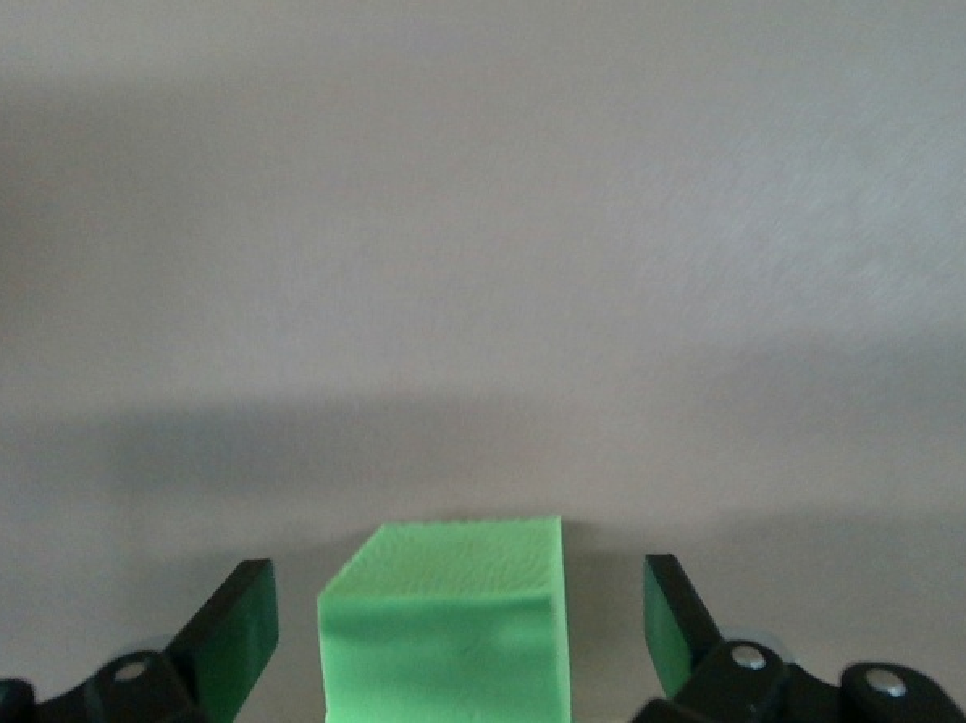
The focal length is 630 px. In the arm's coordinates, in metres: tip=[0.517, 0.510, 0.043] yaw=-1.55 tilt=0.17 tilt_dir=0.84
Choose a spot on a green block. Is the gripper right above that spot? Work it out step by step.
Green block: at (441, 617)
Where the gripper would land: (461, 565)
Offset right in the image ≈ -0.001 m
Offset up in the image ≈ -0.004 m
Image right, in the arm's axes = (cos(yaw), sin(yaw)) = (cos(-1.55), sin(-1.55)) = (0.021, -1.000)
Image up, in the arm's axes = (-sin(yaw), cos(yaw)) = (1.000, 0.021)
Move = offset right × image right + offset up × image up = -0.001 × (0.021, -1.000) + (-0.004) × (1.000, 0.021) = (-0.004, 0.001) m
New position = tip + move = (0.517, 0.510) + (-0.004, 0.001) = (0.513, 0.511) m
Length of the move = √((-0.004)² + 0.001²) = 0.004 m
Lined up (within 0.02 m)? 0.004 < 0.02, so yes
